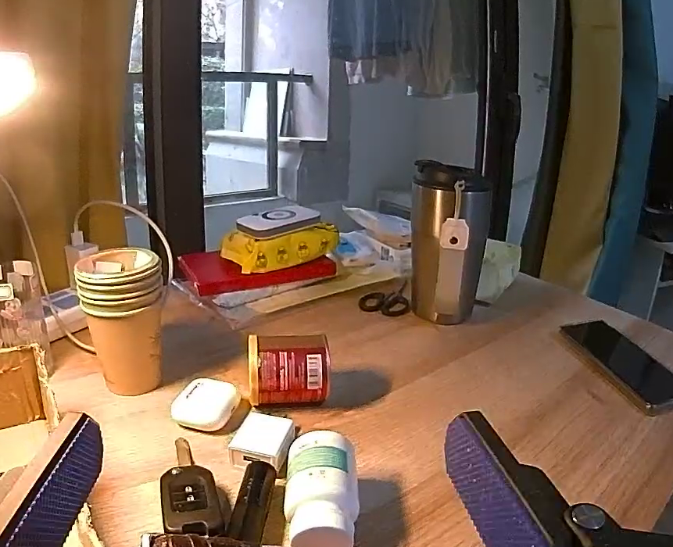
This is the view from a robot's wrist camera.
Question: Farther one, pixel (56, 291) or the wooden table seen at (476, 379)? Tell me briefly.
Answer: Farther: pixel (56, 291)

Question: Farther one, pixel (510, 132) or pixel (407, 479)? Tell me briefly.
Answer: Farther: pixel (510, 132)

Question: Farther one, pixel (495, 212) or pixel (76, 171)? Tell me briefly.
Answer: Farther: pixel (495, 212)

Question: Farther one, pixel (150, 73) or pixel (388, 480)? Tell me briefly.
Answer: Farther: pixel (150, 73)

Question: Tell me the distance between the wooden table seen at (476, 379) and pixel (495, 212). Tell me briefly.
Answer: 89.1 centimeters or so.

